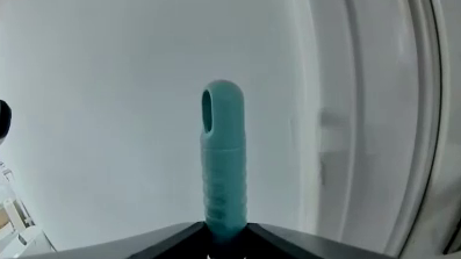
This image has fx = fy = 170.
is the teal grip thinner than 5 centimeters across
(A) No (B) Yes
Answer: (B)
